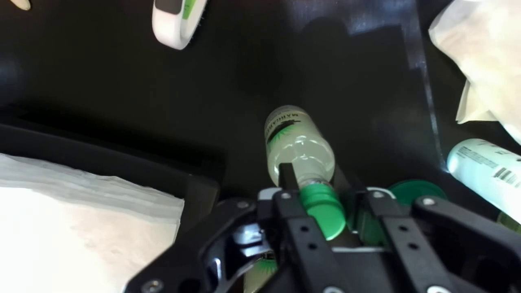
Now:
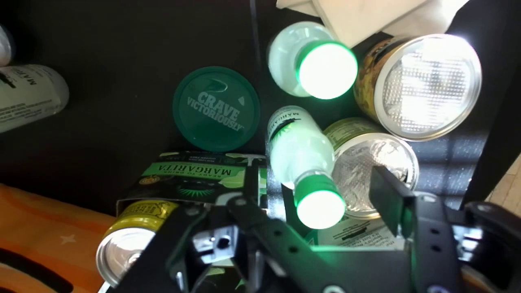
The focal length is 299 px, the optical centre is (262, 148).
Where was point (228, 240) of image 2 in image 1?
moved
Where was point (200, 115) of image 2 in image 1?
hidden
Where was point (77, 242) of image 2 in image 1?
out of view
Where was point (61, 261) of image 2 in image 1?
out of view
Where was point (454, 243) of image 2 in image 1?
on the gripper
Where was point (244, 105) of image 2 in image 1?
hidden
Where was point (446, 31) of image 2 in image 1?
out of view
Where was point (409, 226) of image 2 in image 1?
on the gripper
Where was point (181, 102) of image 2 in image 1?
hidden
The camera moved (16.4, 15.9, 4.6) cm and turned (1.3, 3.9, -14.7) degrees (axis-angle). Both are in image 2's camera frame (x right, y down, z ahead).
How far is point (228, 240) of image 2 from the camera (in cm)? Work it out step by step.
Same point in image 1: it moved, so can't triangulate
Estimated depth ≈ 11.7 cm
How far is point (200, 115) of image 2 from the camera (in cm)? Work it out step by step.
Same point in image 1: hidden, so can't triangulate
Estimated depth ≈ 30.3 cm
